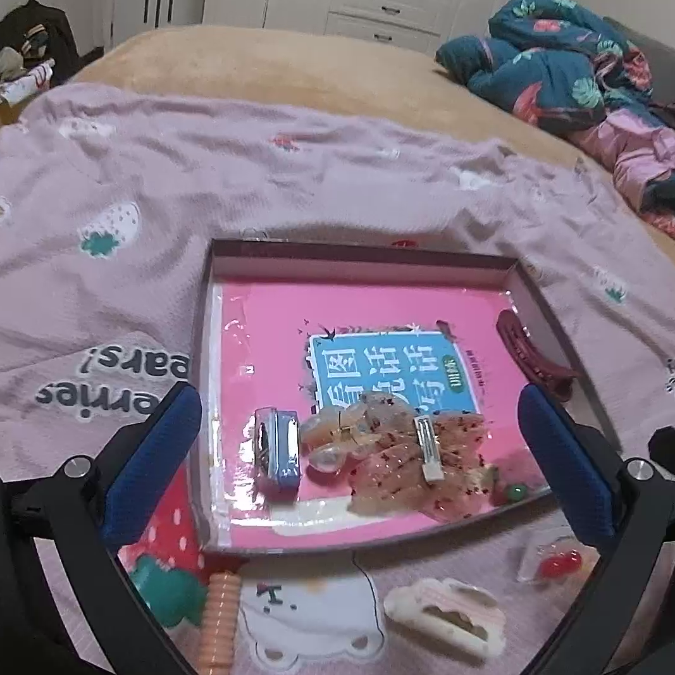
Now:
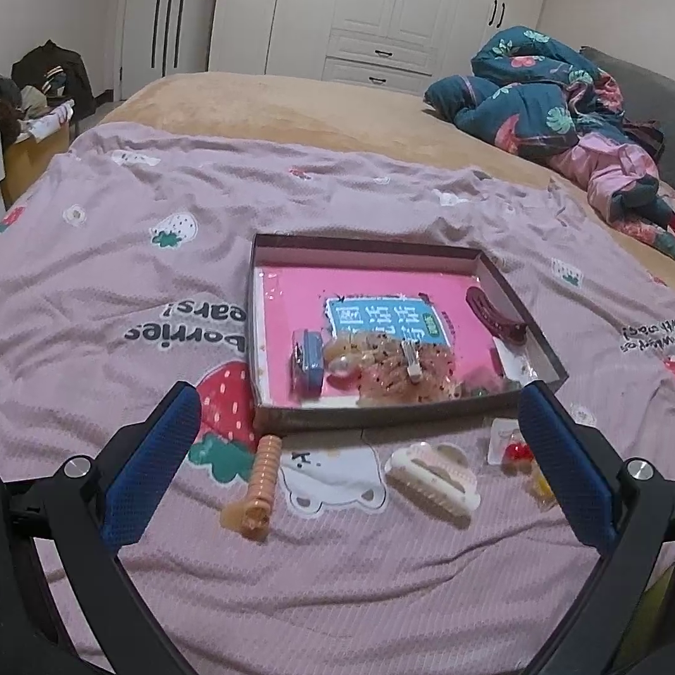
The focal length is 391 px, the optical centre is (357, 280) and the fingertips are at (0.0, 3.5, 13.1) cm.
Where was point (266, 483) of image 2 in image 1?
[221, 643]
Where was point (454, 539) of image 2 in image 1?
out of view
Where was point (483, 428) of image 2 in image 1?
[515, 535]
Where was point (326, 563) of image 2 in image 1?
out of view
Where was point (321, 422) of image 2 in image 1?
[297, 548]
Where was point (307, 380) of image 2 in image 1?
[277, 484]
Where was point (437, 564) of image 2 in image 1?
out of view
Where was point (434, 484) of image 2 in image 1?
[451, 635]
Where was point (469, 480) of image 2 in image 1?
[495, 622]
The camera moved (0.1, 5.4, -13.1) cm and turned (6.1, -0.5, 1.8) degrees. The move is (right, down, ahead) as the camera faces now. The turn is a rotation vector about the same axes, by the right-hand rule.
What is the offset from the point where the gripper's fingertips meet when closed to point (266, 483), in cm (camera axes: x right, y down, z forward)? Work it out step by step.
In image 1: (221, 643)
Lens distortion: too large to triangulate
Depth ~ 22.9 cm
Right of the camera ~ -6.1 cm
Down from the camera ~ 13.5 cm
From the fingertips = (right, down, depth) - fingertips = (-6.1, 13.5, 22.9) - (0.0, 3.5, 13.1) = (-6.1, 10.0, 9.8) cm
Between the fingers? no
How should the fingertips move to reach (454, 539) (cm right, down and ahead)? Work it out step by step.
In image 1: out of view, so can't triangulate
Depth ~ 23.0 cm
Right of the camera ~ 7.0 cm
Down from the camera ~ 18.7 cm
From the fingertips = (right, down, depth) - fingertips = (7.0, 18.7, 23.0) - (0.0, 3.5, 13.1) = (7.0, 15.2, 9.9) cm
Between the fingers? no
